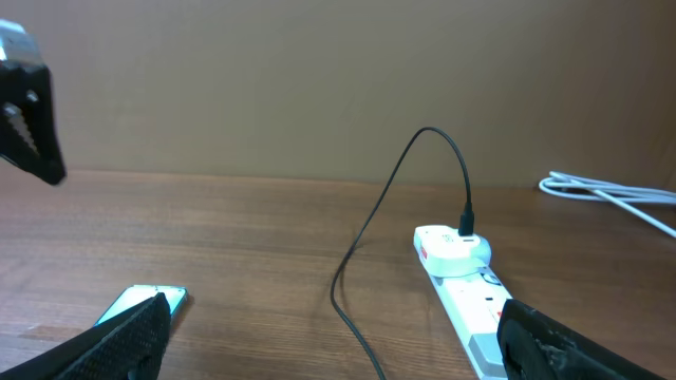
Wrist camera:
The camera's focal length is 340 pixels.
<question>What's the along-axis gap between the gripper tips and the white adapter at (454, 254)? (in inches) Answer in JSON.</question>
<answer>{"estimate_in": 8.6}</answer>
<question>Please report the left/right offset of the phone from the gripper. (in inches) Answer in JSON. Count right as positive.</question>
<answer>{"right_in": -8.3}</answer>
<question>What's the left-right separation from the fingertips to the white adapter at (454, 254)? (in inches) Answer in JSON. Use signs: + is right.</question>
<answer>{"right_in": 4.8}</answer>
